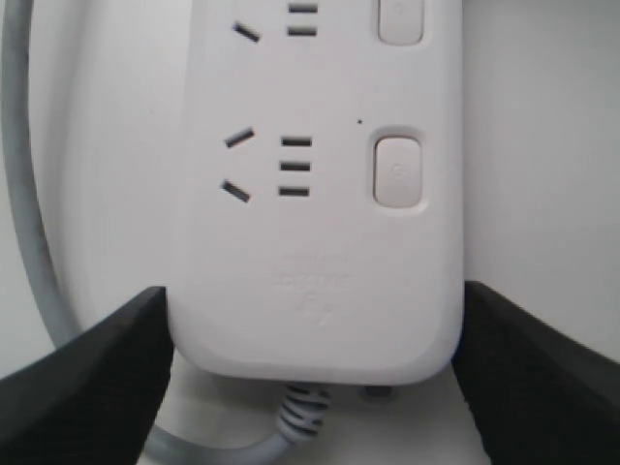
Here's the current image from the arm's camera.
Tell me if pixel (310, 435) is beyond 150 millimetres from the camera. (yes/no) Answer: No.
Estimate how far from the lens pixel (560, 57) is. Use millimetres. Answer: 146 millimetres.
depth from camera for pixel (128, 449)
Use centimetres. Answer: 8.1 centimetres.
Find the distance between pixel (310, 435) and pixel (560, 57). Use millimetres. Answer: 130 millimetres.
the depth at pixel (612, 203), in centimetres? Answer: 13.9 centimetres.
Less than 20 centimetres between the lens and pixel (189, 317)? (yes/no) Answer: Yes.
